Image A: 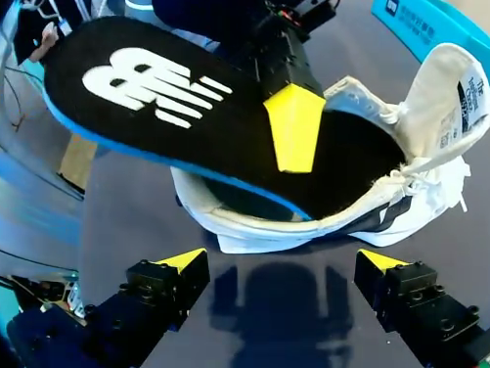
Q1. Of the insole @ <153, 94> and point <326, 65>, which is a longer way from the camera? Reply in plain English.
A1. That would be point <326, 65>.

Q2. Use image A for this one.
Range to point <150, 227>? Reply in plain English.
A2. It's about 220 mm away.

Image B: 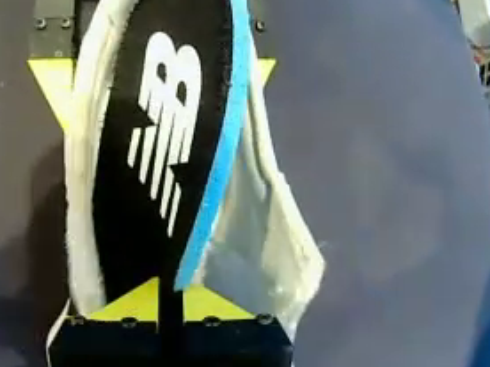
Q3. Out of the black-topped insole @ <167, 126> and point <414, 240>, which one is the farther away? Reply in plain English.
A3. Point <414, 240> is deeper.

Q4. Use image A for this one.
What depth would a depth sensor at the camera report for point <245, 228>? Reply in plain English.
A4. Somewhere near 117 mm.

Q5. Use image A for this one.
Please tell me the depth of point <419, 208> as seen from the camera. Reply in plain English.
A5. Approximately 127 mm.

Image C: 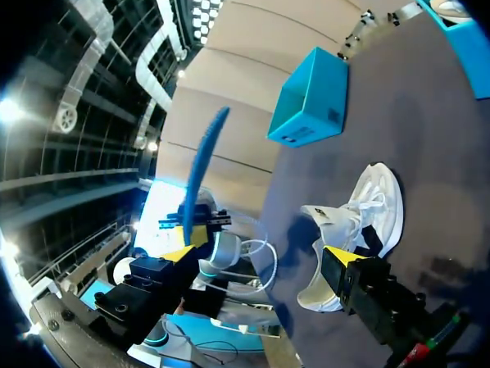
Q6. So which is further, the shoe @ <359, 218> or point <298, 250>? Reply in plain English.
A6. Point <298, 250> lies farther out.

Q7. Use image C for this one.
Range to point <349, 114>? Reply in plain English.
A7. It's 408 mm away.

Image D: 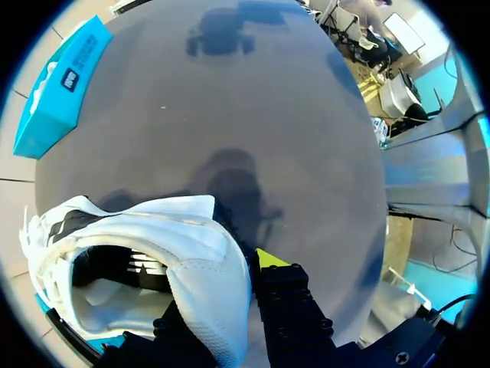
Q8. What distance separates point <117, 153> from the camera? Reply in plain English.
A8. Its depth is about 202 mm.

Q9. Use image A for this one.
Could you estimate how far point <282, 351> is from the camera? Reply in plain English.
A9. Approximately 149 mm.

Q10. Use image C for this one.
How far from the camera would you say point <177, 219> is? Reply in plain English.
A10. Depth: 289 mm.

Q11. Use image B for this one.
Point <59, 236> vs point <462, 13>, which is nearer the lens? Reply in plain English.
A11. That's point <59, 236>.

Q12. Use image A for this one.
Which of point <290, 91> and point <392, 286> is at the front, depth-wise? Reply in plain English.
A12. Point <392, 286> sits closer.

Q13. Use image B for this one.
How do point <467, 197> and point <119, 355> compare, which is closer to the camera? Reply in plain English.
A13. Going with point <119, 355>.

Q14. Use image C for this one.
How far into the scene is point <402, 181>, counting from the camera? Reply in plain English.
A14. I'd say 212 mm.

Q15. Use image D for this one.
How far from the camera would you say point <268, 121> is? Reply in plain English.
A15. It's about 223 mm away.

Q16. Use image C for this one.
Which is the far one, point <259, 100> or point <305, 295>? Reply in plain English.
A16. Point <259, 100> is farther.

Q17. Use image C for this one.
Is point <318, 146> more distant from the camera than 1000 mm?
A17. No

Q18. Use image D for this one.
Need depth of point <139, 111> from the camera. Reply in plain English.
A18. Roughly 207 mm from the viewpoint.

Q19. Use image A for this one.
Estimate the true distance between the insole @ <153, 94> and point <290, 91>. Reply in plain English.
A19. 58 mm or so.

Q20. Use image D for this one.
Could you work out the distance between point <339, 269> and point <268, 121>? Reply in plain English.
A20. They're about 277 mm apart.

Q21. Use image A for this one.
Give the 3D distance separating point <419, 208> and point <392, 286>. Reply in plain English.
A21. Around 117 mm.

